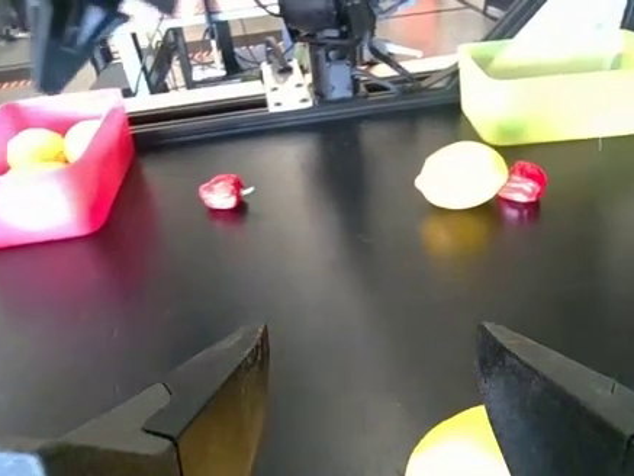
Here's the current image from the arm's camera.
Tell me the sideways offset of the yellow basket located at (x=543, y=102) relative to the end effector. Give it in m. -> About 0.178 meters right, I think.
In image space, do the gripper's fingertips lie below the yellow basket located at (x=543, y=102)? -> Yes.
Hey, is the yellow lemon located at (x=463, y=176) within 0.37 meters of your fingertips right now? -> yes
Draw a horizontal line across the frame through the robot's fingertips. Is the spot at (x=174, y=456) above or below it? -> In the frame, the spot at (x=174, y=456) is below the robot's fingertips.
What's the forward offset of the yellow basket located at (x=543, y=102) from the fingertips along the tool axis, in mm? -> 356 millimeters in the pointing direction.
